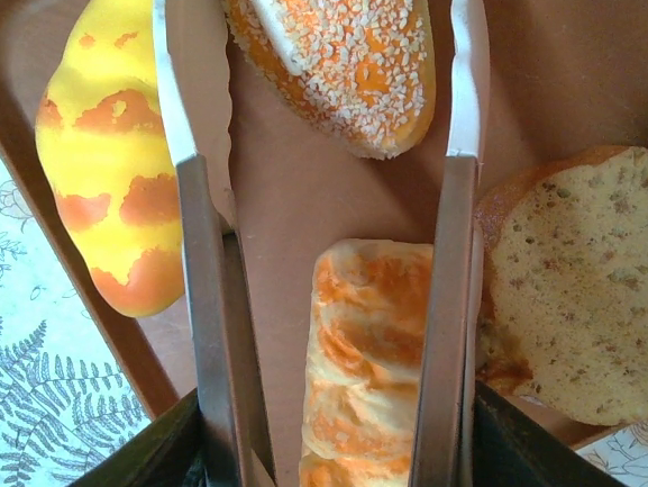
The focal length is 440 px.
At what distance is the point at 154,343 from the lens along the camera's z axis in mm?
186

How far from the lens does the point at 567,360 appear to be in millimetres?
170

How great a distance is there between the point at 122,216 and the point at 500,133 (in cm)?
14.9

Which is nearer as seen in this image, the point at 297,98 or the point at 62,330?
the point at 297,98

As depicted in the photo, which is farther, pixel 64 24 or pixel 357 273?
pixel 64 24

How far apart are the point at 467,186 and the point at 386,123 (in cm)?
6.5

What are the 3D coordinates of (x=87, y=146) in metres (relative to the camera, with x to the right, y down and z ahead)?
(-0.074, -0.030, 0.138)

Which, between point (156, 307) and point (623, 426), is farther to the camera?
point (623, 426)

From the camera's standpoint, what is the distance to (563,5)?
0.18m

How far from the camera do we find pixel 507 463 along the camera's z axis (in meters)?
0.07

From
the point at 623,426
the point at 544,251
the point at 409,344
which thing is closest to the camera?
the point at 409,344

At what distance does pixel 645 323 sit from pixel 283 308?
0.476 feet

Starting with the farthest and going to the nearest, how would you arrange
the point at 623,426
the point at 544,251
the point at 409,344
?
the point at 623,426 → the point at 544,251 → the point at 409,344

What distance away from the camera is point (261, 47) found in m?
0.14

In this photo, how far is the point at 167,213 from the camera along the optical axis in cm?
14.7

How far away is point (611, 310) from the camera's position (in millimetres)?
167

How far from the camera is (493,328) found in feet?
0.56

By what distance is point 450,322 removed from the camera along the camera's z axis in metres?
0.08

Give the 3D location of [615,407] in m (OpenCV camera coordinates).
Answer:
(0.120, 0.067, 0.174)

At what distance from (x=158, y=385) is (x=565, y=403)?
0.554 feet

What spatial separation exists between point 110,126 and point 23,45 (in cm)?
7.1

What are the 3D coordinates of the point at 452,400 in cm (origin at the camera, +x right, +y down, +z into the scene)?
(2.2, 2.7, 7.4)

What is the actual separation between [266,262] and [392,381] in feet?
0.23
